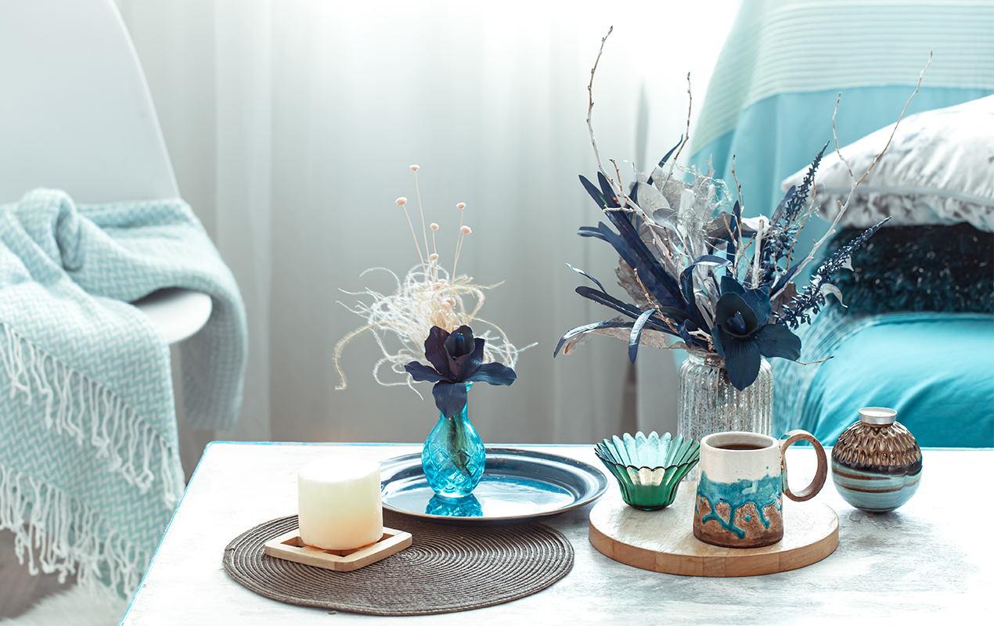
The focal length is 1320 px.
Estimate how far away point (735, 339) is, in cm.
134.2
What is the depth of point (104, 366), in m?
2.122
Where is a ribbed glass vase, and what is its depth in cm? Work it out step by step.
Location: (453, 455)
Edges: (450, 497), (468, 383)
Apparent size = √((468 - 450)² + (497 - 383)²) = 115 px
Actual size ≈ 13.2 cm
Distance = focal length × actual size / apparent size = 1320 × 13.2 / 115 = 151.5 cm
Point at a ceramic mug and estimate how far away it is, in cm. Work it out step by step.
Location: (747, 487)
Edges: (700, 540), (800, 430)
Apparent size = √((800 - 700)² + (540 - 430)²) = 149 px
Actual size ≈ 15.0 cm
Distance = focal length × actual size / apparent size = 1320 × 15.0 / 149 = 132.9 cm
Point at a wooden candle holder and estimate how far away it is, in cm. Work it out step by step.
Location: (336, 556)
Edges: (265, 552), (409, 545)
Apparent size = √((409 - 265)² + (552 - 545)²) = 144 px
Actual size ≈ 14.8 cm
Distance = focal length × actual size / apparent size = 1320 × 14.8 / 144 = 135.7 cm
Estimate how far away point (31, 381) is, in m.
2.087
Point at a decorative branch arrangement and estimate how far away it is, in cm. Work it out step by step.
Location: (706, 262)
Edges: (581, 229), (840, 295)
Apparent size = √((840 - 581)² + (295 - 229)²) = 267 px
Actual size ≈ 29.1 cm
Distance = focal length × actual size / apparent size = 1320 × 29.1 / 267 = 143.9 cm
